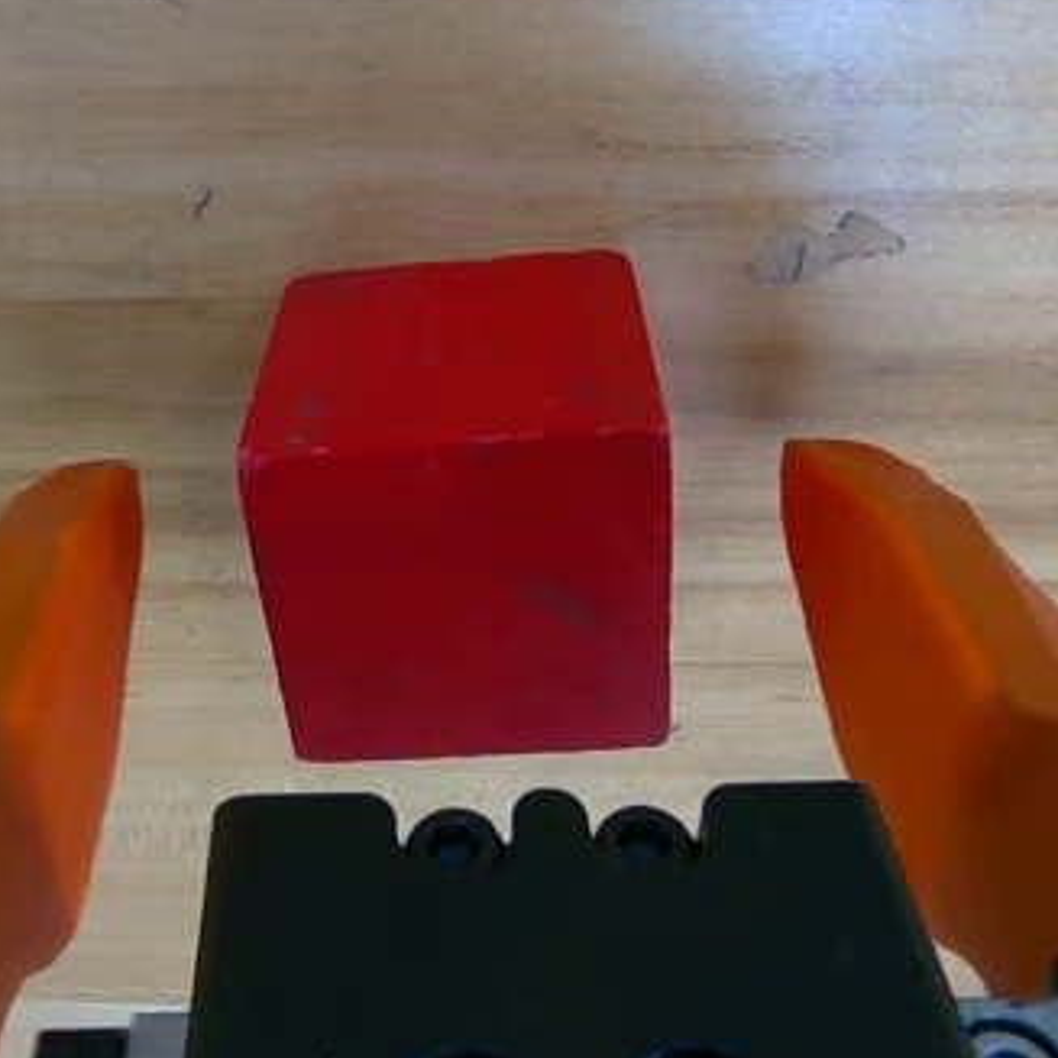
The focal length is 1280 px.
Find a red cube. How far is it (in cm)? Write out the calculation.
Position in the image: (461, 503)
Opposite edges: (243, 519), (672, 496)
Span in pixels = sqrt((672 - 243)^2 + (519 - 496)^2) = 430 px
Physical span: about 3.7 cm
Distance = focal length * physical span / span in pixels = 1280 * 3.7 / 430 = 11.0 cm
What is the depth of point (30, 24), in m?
0.138
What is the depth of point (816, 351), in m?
0.153
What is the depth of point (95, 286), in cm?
15.4
